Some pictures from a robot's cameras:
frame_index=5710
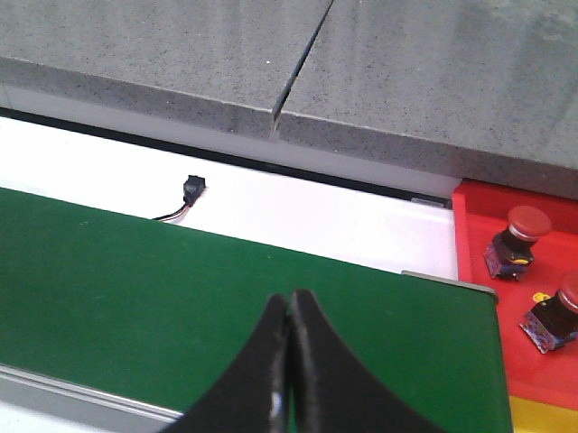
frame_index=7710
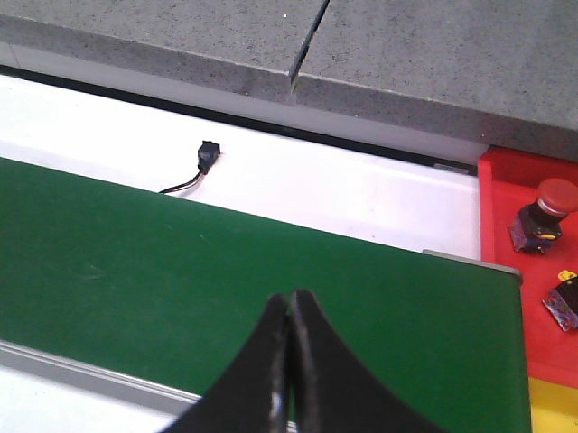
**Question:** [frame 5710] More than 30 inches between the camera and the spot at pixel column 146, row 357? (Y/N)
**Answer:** N

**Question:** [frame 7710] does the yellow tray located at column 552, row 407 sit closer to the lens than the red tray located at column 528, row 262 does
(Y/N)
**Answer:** Y

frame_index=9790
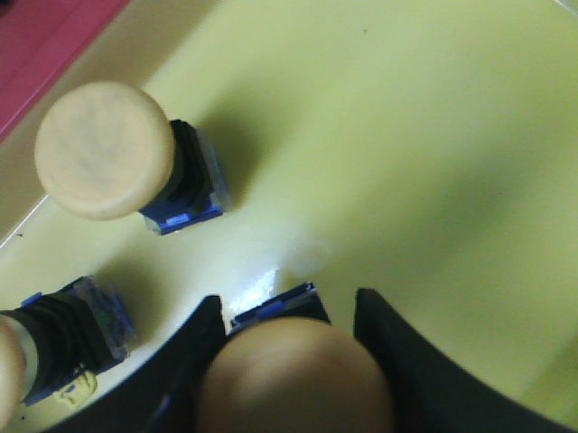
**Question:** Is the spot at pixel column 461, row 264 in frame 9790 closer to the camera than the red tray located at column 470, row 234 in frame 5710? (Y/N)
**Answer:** Y

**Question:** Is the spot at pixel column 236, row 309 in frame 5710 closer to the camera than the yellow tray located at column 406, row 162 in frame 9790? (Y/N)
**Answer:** N

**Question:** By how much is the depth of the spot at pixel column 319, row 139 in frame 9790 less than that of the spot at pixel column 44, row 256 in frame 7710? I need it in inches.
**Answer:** 5.9 inches

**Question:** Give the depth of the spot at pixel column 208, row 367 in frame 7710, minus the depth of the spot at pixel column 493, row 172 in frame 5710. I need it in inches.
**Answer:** -7.2 inches

